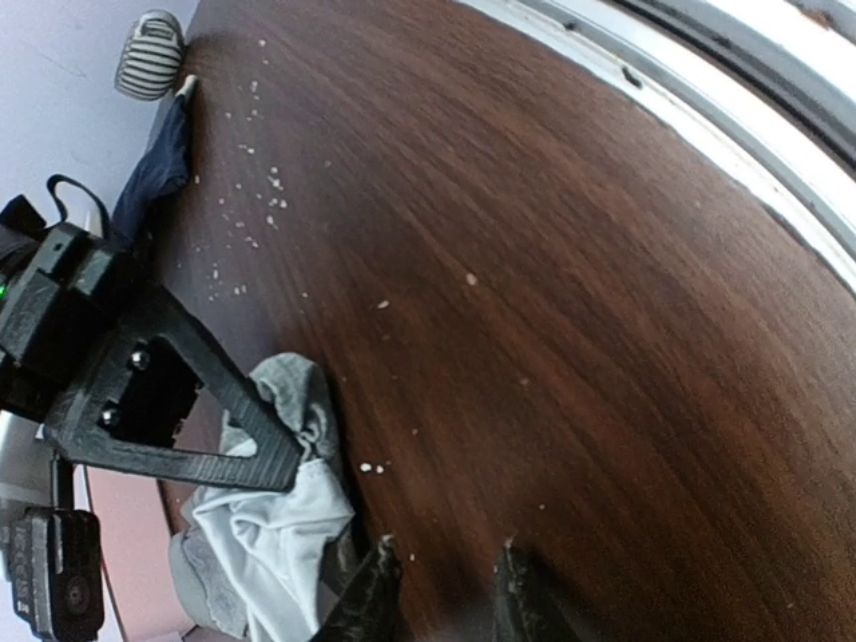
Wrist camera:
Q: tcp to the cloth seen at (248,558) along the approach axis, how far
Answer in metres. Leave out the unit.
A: 0.014
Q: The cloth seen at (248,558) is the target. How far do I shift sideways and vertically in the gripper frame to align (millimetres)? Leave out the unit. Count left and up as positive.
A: [+59, -22]
